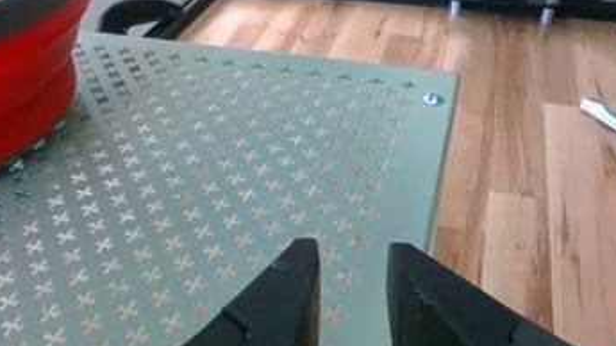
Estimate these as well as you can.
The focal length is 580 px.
<question>Say which is nearer to the lens: pixel 95,336 or pixel 613,193.</question>
<answer>pixel 95,336</answer>
<question>What's the depth of pixel 391,72 in this frame in cm?</question>
<answer>about 29.8 cm</answer>
<question>distance from camera to pixel 227,327 in cm?</question>
<answer>about 7.1 cm</answer>
<question>Given pixel 434,323 and pixel 61,207, return the one closer to the camera.</question>
<answer>pixel 434,323</answer>
<question>What distance separates pixel 238,238 from the camera in cm?</question>
<answer>about 20.8 cm</answer>
